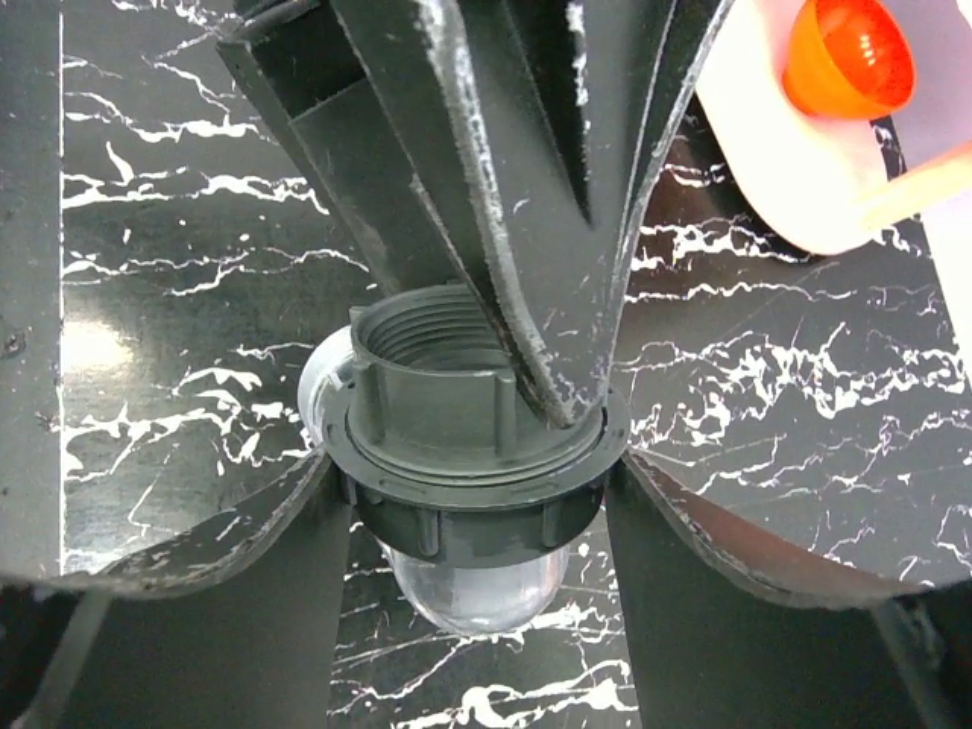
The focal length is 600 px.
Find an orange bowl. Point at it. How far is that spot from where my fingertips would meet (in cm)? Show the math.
Where the fingertips would meet: pixel (484, 448), depth ~ 14.9 cm
Orange bowl: pixel (852, 49), depth ~ 46.7 cm
Ahead = object depth - fingertip depth = 46.7 - 14.9 = 31.8 cm
Right of the fingertips ~ 28.8 cm
Down from the fingertips ~ -27.5 cm
Distance = sqrt(ahead**2 + right**2 + down**2) = sqrt(31.8**2 + 28.8**2 + (-27.5)**2) = 51.0 cm
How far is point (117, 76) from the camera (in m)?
0.305
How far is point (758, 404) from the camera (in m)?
0.432
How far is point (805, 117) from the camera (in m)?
0.487
